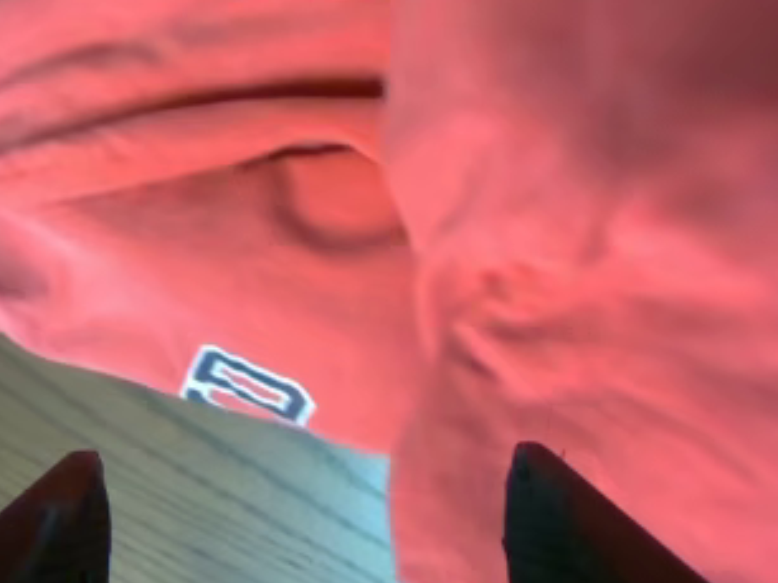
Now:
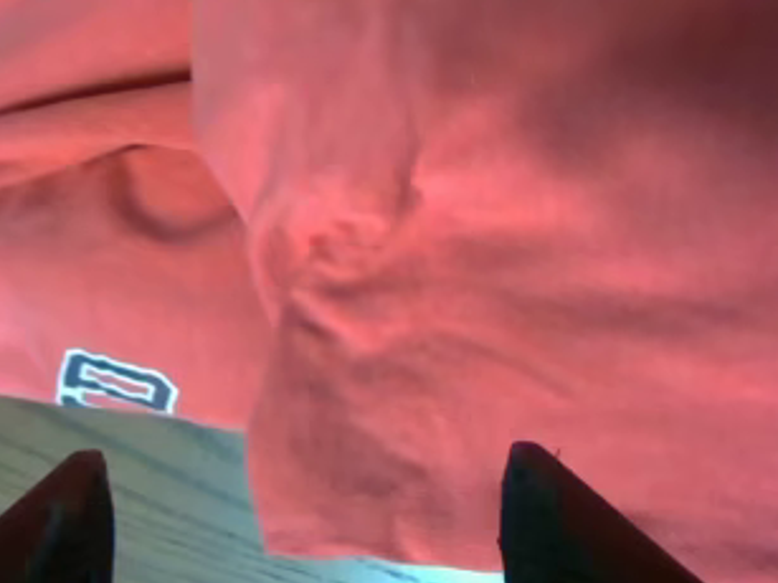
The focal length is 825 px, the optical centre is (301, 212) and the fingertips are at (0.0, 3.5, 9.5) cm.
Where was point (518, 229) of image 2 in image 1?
[715, 298]
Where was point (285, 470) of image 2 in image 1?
[428, 504]
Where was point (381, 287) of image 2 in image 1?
[554, 335]
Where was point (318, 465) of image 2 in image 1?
[464, 504]
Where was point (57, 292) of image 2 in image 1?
[201, 288]
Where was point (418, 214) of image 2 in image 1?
[605, 266]
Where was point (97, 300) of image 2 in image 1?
[243, 301]
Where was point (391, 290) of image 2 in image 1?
[565, 339]
